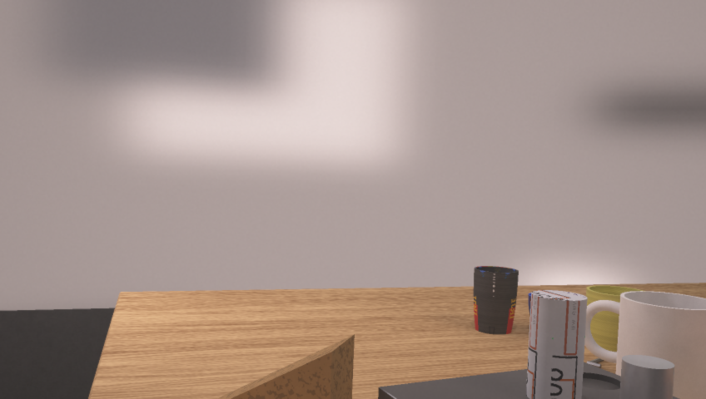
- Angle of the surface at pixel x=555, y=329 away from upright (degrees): 0
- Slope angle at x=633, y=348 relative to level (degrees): 90
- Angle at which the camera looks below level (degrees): 3
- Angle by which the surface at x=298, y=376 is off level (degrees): 90
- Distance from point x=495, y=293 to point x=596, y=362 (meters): 0.132
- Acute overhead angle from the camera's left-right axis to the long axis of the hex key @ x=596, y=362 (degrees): 42
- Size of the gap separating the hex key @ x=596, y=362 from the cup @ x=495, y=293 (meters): 0.113
